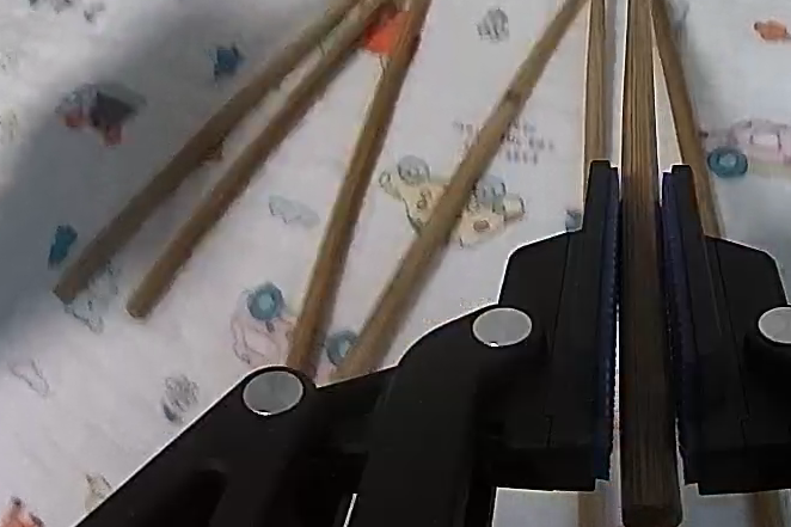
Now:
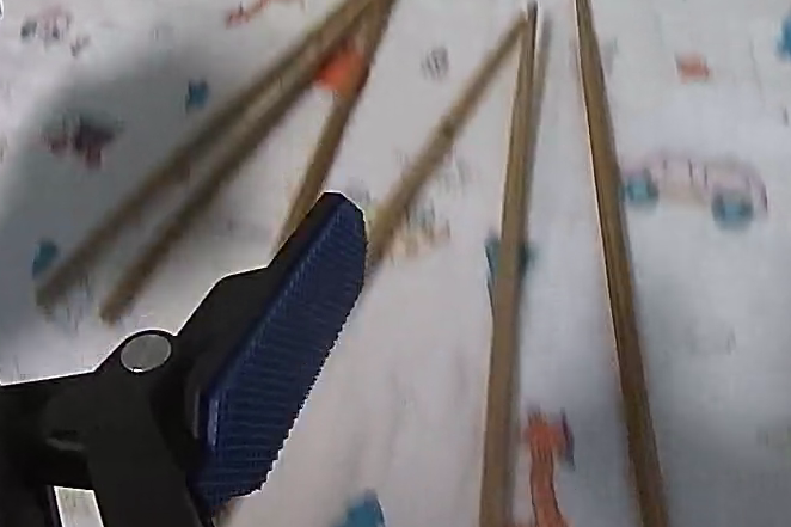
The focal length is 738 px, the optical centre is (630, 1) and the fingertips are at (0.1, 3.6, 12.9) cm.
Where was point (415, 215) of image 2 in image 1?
[483, 192]
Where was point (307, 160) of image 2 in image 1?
[357, 133]
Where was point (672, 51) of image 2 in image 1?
[747, 13]
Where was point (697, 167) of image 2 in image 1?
[784, 135]
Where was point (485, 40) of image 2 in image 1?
[546, 0]
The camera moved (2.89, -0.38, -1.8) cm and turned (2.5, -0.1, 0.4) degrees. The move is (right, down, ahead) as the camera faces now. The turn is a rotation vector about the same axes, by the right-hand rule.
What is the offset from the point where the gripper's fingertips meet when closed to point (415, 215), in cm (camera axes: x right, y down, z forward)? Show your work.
Same point in image 1: (483, 192)
Lens distortion: too large to triangulate
Depth by eye ≈ 24.1 cm
Right of the camera ≈ -7.5 cm
Down from the camera ≈ 7.4 cm
From the fingertips = (right, down, depth) − fingertips = (-7.5, 7.4, 24.1) − (0.1, 3.6, 12.9) = (-7.6, 3.8, 11.2) cm
If I closed now, would that point be between the fingertips? no
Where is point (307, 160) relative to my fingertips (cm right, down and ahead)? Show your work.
Same point in image 1: (357, 133)
Lens distortion: too large to triangulate
Depth by eye ≈ 26.3 cm
Right of the camera ≈ -12.6 cm
Down from the camera ≈ 6.2 cm
From the fingertips = (right, down, depth) − fingertips = (-12.6, 6.2, 26.3) − (0.1, 3.6, 12.9) = (-12.7, 2.6, 13.4) cm
If I closed now, would that point be between the fingertips? no
